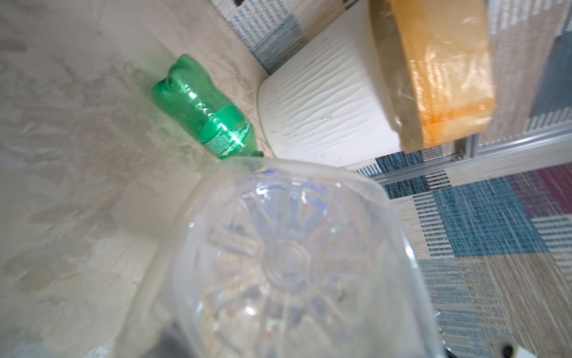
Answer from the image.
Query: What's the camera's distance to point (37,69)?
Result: Looking through the camera, point (37,69) is about 154 mm away.
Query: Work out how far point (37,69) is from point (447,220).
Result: A string stretched from point (37,69) to point (447,220) would measure 944 mm.
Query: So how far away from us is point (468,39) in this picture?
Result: Looking through the camera, point (468,39) is about 205 mm away.
